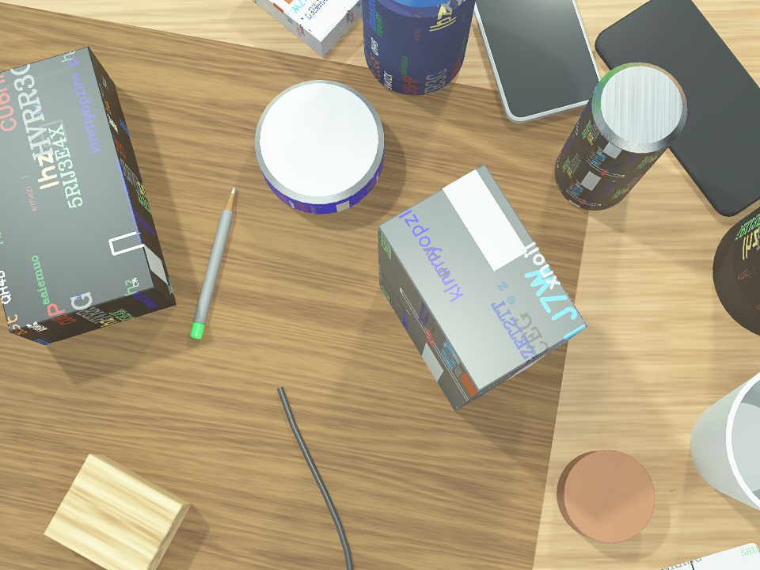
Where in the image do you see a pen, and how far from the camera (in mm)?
[213, 268], 670 mm

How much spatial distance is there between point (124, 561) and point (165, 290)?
16.8cm

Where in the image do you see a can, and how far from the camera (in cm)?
(620, 134), 55.4 cm

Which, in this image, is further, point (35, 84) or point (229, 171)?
point (229, 171)

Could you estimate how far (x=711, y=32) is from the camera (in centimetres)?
69.9

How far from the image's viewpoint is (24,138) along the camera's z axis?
24.68 inches

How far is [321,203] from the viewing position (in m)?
0.654

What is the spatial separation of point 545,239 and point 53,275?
31.8 cm

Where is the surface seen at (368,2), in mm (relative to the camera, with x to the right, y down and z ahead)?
(-7, -166, 594)

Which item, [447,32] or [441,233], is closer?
[441,233]

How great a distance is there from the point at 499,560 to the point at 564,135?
0.288 metres

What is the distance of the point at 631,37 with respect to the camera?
27.52 inches

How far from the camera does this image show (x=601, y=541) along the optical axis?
24.40 inches

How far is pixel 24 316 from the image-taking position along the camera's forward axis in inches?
23.88

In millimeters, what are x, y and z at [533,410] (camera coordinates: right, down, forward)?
(100, 82, 660)

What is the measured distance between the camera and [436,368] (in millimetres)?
619

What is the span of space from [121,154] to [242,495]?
231mm

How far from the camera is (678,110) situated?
0.556 m

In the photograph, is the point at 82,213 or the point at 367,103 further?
the point at 367,103
